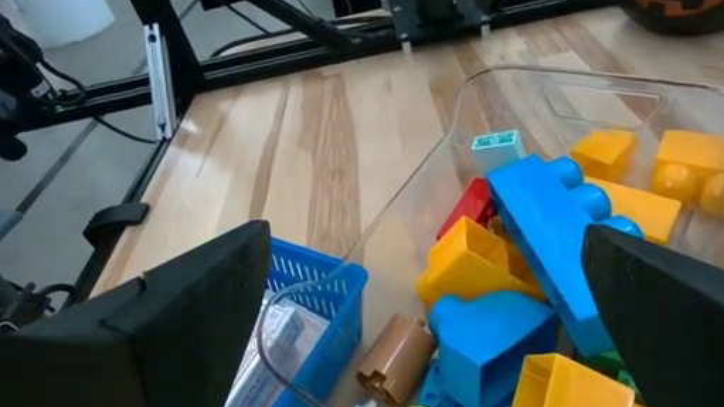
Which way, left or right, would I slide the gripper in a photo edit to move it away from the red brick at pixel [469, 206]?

left

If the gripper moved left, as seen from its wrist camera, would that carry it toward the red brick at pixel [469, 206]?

no

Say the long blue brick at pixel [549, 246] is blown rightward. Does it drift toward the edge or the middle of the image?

the edge

